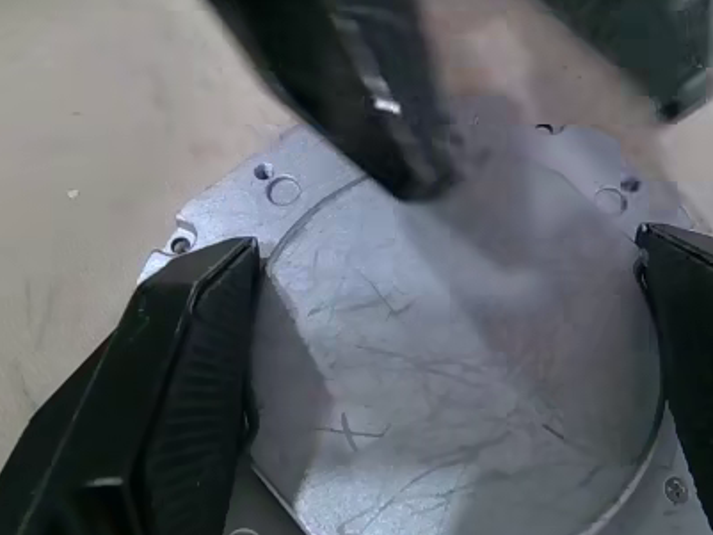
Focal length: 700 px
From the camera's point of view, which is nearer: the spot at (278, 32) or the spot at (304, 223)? Looks like the spot at (278, 32).
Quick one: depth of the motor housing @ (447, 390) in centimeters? Somewhere near 9.4 cm.
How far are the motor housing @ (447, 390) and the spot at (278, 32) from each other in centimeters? About 5.4 cm.
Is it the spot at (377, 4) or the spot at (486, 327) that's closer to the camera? Should be the spot at (377, 4).
